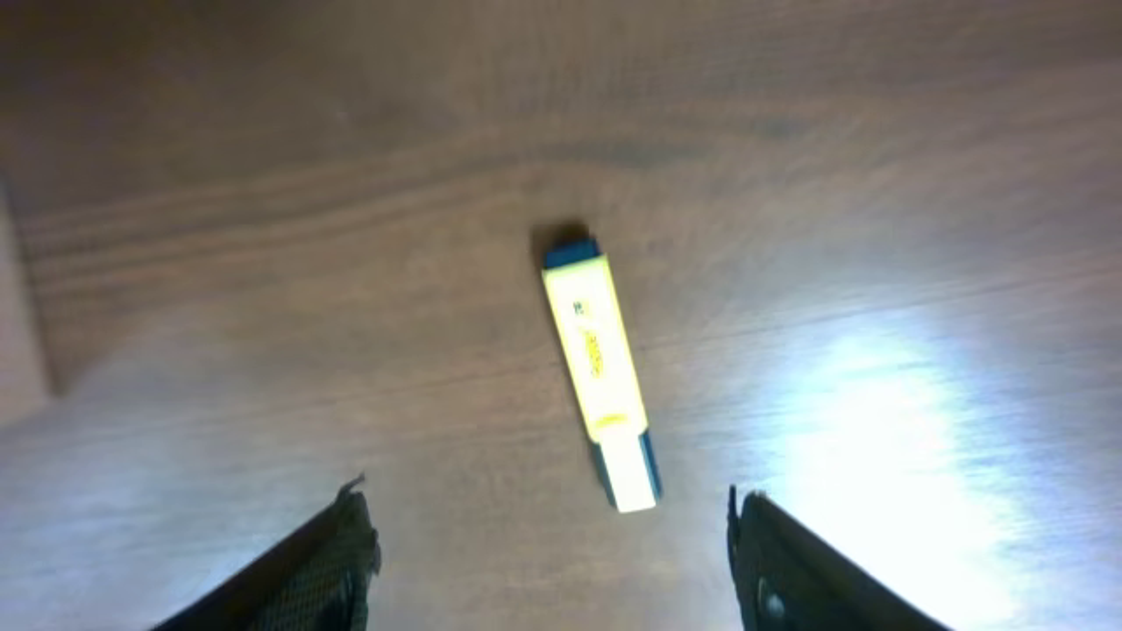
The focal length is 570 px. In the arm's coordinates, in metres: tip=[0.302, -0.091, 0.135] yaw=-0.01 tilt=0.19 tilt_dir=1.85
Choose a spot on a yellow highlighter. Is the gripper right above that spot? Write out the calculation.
Yellow highlighter: at (579, 274)
Spot straight below the gripper: (576, 319)
Offset right in the picture: about 0.001 m
Offset up in the picture: about 0.018 m
Picture right, in the arm's axes = (cos(yaw), sin(yaw)) = (cos(-0.01), sin(-0.01)) = (1.000, -0.010)
Picture up, in the arm's axes = (-sin(yaw), cos(yaw)) = (0.010, 1.000)
Move = offset right * picture right + offset up * picture up = 0.001 * (1.000, -0.010) + 0.018 * (0.010, 1.000) = (0.001, 0.018) m
New position = tip + move = (0.302, -0.091) + (0.001, 0.018) = (0.303, -0.073) m
Distance to move = sqrt(0.001^2 + 0.018^2) = 0.018 m
Lined up (within 0.02 m)? 0.018 < 0.02, so yes
